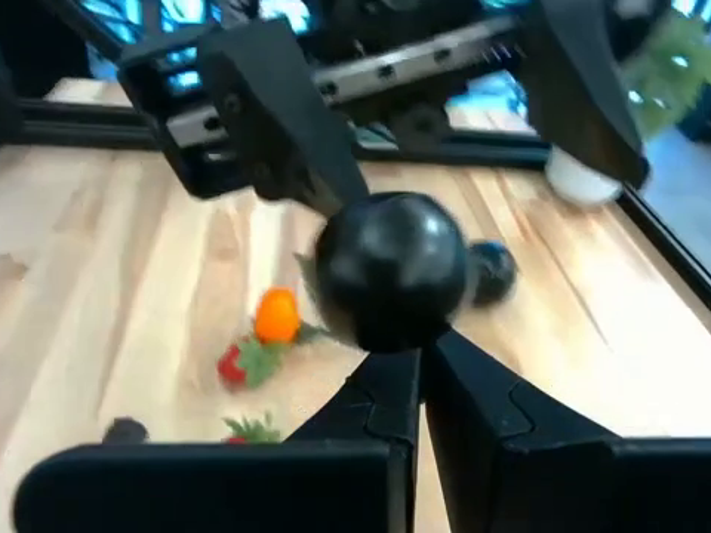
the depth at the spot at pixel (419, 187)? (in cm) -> 57.2
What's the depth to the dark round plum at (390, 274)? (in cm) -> 6.8
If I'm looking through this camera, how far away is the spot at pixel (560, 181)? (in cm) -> 57.3
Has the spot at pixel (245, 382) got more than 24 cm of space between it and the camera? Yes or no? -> yes
